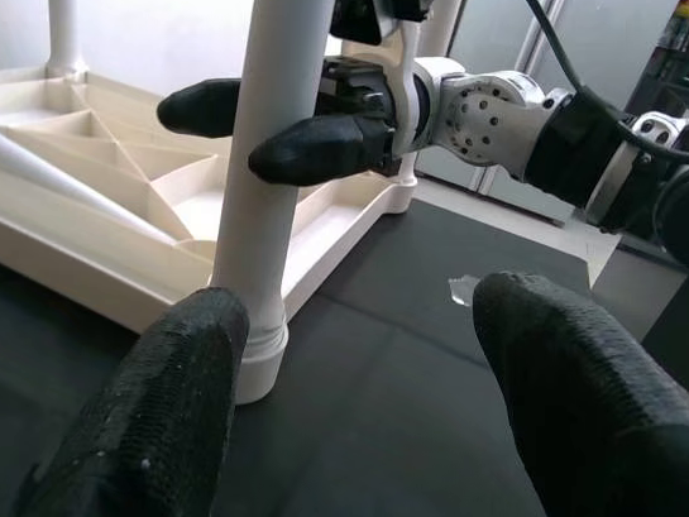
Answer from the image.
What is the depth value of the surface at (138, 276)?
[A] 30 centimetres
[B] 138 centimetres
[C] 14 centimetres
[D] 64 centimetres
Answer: [A]
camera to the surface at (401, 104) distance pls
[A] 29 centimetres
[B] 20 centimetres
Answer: [A]
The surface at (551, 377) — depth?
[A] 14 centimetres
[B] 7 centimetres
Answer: [B]
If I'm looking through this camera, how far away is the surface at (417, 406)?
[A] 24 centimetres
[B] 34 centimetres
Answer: [B]
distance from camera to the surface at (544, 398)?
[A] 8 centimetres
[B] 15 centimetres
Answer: [A]
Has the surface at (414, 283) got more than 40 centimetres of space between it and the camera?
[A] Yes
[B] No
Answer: [A]
